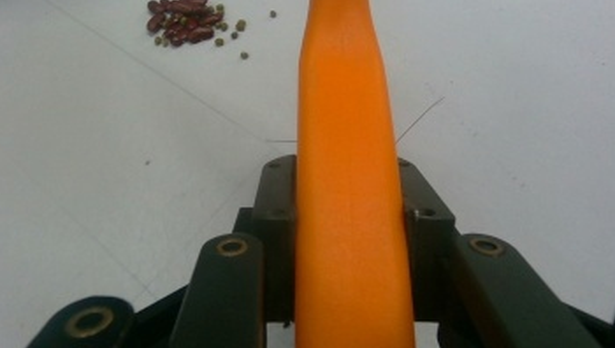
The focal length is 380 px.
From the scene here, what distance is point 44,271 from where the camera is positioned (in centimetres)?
18.0

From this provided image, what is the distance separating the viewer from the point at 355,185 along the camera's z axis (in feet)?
0.276

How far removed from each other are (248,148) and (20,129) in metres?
0.138

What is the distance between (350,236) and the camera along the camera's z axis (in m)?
0.078

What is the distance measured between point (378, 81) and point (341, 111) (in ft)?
0.045

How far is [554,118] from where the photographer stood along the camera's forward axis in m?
0.208

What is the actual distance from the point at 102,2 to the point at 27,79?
0.079 meters

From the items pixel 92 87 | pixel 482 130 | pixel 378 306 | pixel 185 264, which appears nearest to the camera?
pixel 378 306

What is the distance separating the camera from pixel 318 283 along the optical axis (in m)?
0.074

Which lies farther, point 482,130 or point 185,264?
point 482,130

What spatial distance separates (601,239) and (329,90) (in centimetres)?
16.1

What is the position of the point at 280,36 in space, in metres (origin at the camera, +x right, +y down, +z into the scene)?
(-0.018, -0.090, 0.247)

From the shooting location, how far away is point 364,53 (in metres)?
0.103

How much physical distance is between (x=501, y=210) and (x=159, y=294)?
0.542ft

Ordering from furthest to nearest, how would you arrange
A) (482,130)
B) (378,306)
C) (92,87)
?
1. (92,87)
2. (482,130)
3. (378,306)

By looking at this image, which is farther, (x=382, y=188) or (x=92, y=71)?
(x=92, y=71)

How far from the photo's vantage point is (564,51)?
0.756 feet

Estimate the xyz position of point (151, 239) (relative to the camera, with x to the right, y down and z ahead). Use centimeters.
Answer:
(-7.6, 3.2, 18.5)

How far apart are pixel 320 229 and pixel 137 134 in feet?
0.561

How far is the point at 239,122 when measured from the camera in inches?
8.50

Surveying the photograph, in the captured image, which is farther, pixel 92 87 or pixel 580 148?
pixel 92 87

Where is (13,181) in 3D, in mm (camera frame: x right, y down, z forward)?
(-160, 4, 203)

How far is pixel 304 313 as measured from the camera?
0.239 feet
